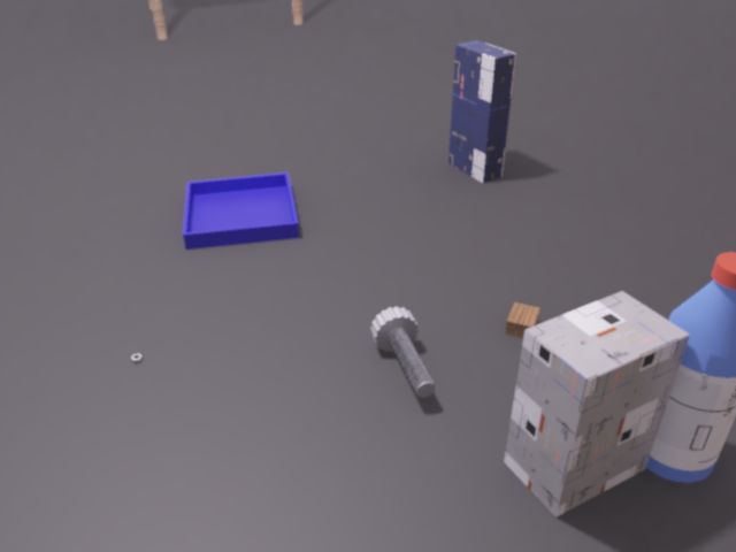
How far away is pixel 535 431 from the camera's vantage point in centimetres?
54.5

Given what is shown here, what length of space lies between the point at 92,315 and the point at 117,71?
0.98m

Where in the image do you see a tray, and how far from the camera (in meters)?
(239, 211), 0.982 meters

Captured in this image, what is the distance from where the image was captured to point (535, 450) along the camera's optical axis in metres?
0.55

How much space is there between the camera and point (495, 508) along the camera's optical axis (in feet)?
1.84

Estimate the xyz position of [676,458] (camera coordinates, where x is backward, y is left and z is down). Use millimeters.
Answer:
(-572, -255, 151)

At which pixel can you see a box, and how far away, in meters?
(481, 109), 1.002 meters

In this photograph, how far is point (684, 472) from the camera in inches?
22.75

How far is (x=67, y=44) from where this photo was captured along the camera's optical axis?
177.4 cm

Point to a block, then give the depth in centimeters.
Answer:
[521, 320], 73.9 centimeters

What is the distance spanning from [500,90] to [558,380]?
592 mm

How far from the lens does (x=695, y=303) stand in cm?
52.3

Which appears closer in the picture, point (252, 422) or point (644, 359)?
point (644, 359)

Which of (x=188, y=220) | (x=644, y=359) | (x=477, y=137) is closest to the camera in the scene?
(x=644, y=359)

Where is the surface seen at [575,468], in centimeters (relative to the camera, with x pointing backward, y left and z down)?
(-52.8, -15.9, 14.8)

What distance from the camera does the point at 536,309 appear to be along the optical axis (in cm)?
75.4

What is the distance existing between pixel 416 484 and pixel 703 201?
0.67 metres

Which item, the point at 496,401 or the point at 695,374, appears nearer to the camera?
the point at 695,374

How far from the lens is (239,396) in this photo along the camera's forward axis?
0.67 metres

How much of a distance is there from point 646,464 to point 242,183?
68.7 centimetres
